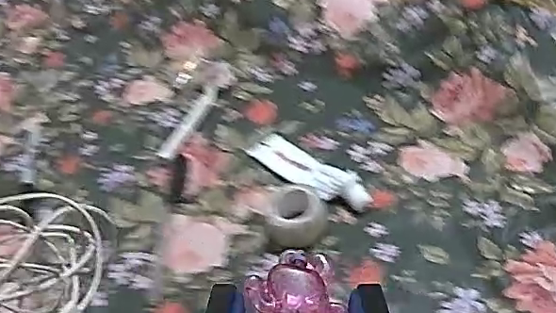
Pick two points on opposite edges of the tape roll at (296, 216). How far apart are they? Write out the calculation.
Real span ≈ 3.9 cm
Edges: (265, 219), (328, 215)
Apparent span = √((328 − 265)² + (219 − 215)²) = 63 px
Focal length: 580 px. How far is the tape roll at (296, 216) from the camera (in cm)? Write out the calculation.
Distance = focal length × real span ÷ apparent span = 580 × 3.9 ÷ 63 = 35.9 cm
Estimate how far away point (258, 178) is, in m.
0.414
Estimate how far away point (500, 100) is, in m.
0.404
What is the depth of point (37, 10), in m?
0.657
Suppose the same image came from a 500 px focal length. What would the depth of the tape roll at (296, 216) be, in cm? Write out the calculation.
Distance = focal length × real span ÷ apparent span = 500 × 3.9 ÷ 63 = 31.0 cm
